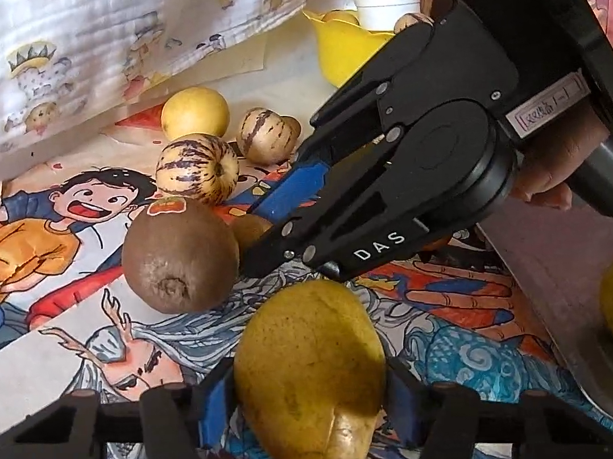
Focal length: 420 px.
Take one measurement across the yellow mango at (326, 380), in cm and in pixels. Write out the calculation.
True span ≈ 4.9 cm
Edges: (233, 374), (385, 384)
Span in the image = sqrt((385 - 233)^2 + (384 - 374)^2) = 152 px
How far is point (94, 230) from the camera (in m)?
0.244
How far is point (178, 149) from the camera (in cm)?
24.3
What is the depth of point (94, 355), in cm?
16.9
